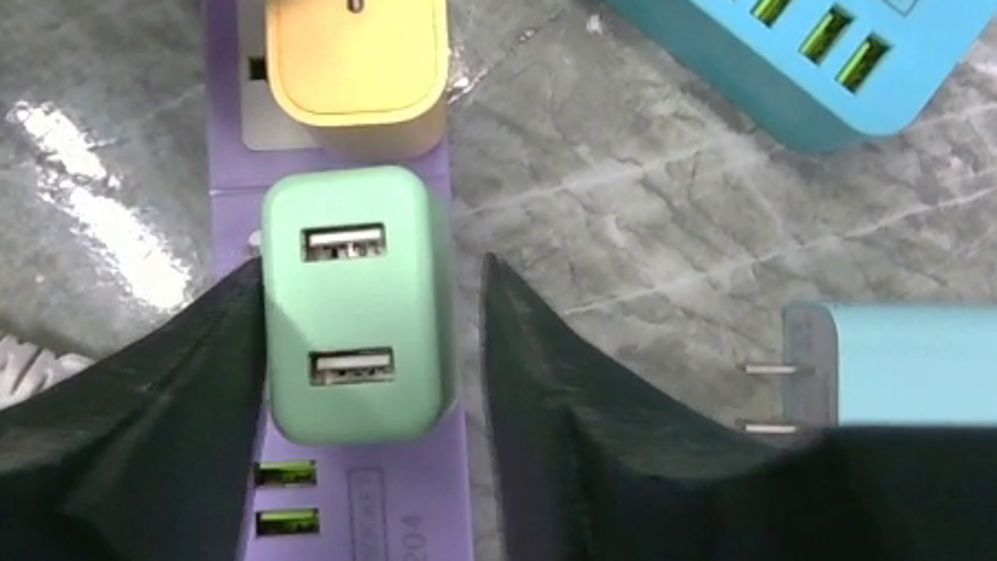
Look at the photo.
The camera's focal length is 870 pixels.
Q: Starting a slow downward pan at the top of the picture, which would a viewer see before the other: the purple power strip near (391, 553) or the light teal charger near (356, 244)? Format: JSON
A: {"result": "the light teal charger"}
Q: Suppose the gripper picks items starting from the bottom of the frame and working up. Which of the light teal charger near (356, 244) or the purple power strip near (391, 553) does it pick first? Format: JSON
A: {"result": "the purple power strip"}
